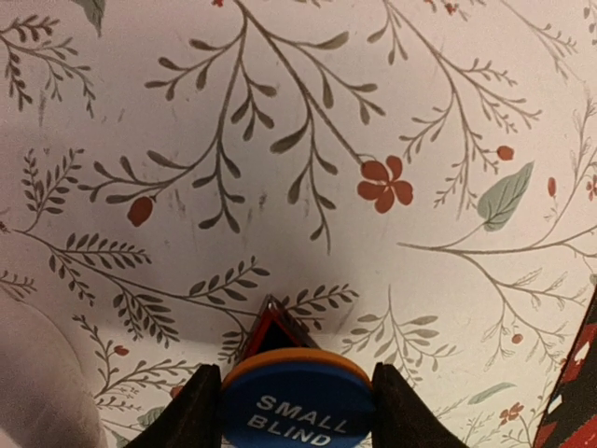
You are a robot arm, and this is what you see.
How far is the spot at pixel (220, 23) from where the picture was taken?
83 millimetres

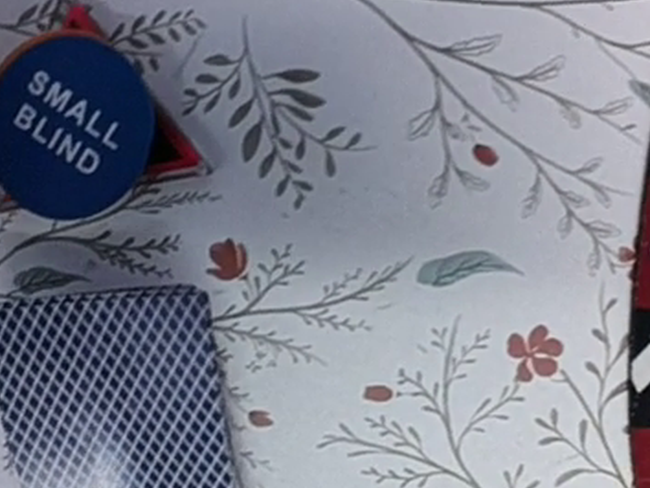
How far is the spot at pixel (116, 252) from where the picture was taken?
175 millimetres

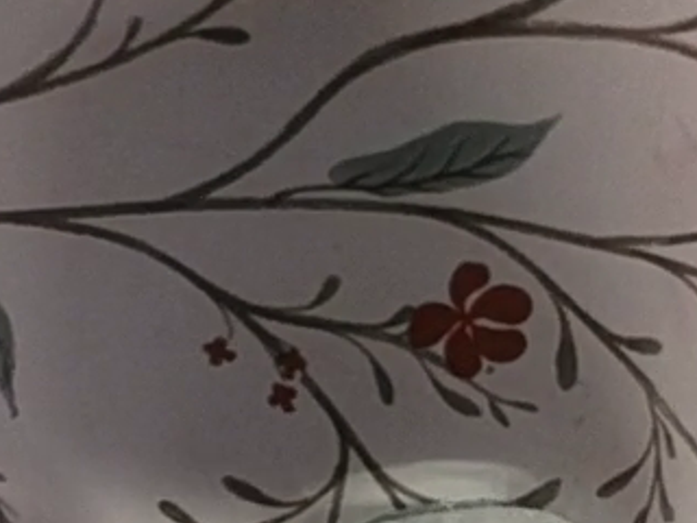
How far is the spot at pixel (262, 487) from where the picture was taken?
103 millimetres

